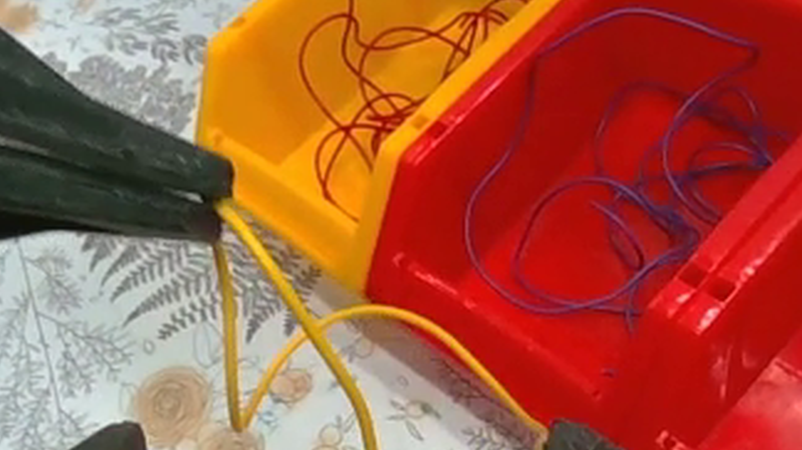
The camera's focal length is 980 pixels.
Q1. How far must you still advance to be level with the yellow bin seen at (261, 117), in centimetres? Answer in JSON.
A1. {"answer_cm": 28.1}

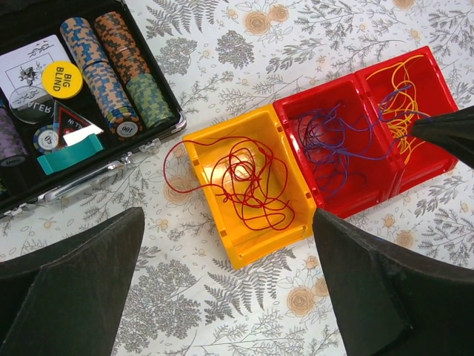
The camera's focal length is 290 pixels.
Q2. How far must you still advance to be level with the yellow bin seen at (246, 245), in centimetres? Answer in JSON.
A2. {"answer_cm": 10.0}

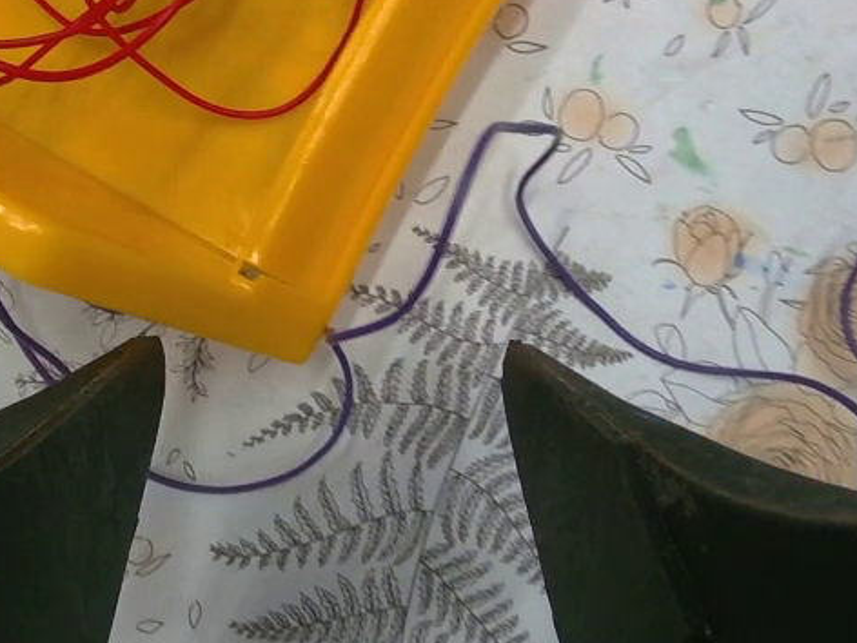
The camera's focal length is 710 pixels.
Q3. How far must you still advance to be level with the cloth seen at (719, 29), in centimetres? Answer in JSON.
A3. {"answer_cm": 7.5}

